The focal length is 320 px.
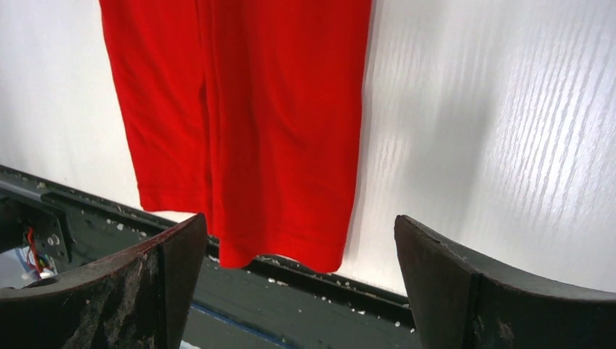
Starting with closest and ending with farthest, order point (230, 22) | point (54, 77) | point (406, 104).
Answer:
point (406, 104)
point (230, 22)
point (54, 77)

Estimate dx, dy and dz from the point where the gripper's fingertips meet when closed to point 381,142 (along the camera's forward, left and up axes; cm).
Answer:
(3.5, -4.7, 4.1)

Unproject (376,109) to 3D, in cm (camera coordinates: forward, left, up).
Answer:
(17.9, -3.9, 3.8)

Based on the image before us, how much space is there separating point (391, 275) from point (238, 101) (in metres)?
0.153

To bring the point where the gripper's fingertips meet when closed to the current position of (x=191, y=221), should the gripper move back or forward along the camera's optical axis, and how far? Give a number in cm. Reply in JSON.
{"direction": "back", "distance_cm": 2.1}

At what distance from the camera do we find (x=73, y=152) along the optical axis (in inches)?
12.81

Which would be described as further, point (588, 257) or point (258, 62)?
point (258, 62)

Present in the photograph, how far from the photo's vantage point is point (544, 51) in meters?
0.140

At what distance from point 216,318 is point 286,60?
24.0 centimetres

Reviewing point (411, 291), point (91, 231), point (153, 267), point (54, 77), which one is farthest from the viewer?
point (91, 231)

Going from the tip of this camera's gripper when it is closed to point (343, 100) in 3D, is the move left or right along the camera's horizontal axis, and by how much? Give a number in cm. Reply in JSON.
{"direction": "right", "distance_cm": 2.5}

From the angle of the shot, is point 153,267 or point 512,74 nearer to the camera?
point 153,267

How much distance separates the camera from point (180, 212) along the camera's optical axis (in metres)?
0.281

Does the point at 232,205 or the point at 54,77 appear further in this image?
the point at 54,77

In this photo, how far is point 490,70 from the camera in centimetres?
15.1

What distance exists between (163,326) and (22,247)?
1.474 feet

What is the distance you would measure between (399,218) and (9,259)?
61.1 centimetres

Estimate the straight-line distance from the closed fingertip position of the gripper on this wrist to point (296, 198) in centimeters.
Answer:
6.9

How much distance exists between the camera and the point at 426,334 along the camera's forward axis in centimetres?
11.0

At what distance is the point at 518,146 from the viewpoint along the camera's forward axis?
155 millimetres

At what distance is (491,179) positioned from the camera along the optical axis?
0.165 metres

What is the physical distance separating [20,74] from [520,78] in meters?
0.441

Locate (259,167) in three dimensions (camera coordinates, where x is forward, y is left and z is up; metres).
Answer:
(0.222, 0.034, 0.006)

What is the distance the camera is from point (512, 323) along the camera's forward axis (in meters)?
0.065

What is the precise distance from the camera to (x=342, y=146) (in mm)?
195

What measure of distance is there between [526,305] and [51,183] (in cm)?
46.7

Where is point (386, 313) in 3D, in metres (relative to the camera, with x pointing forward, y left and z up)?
(0.219, -0.055, -0.096)
